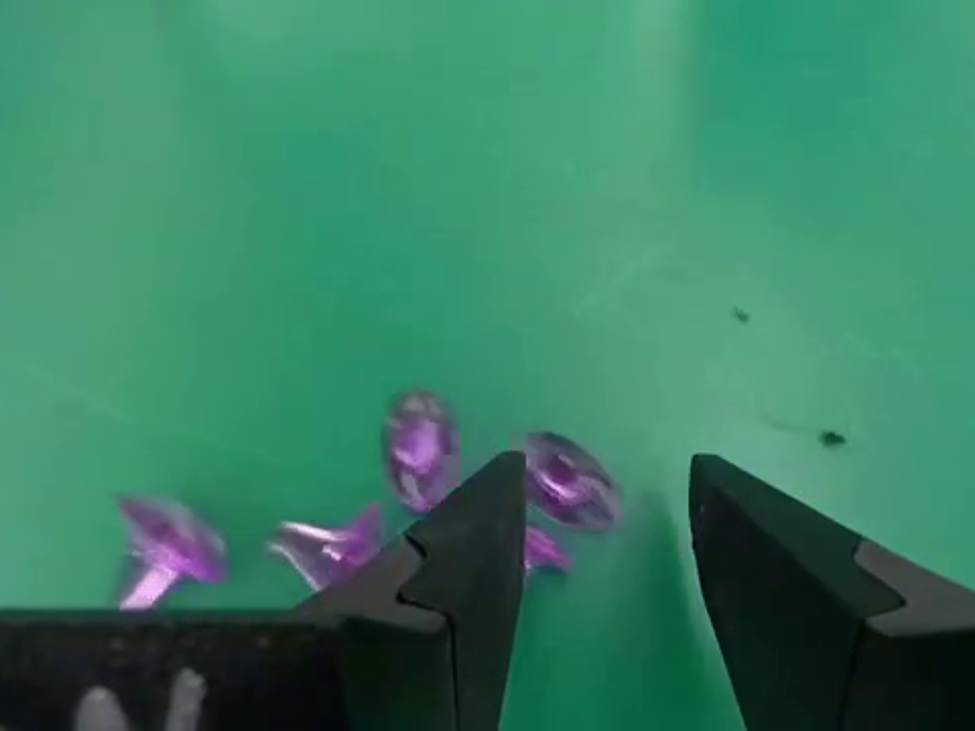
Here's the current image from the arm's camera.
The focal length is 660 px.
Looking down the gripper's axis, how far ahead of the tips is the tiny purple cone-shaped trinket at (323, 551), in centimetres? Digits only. 1.0
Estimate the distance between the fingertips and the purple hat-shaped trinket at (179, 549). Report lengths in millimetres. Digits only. 85
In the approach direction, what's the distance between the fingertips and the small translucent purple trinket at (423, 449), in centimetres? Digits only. 2.2
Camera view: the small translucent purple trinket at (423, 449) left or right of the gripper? left
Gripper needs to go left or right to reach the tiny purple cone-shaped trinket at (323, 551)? left
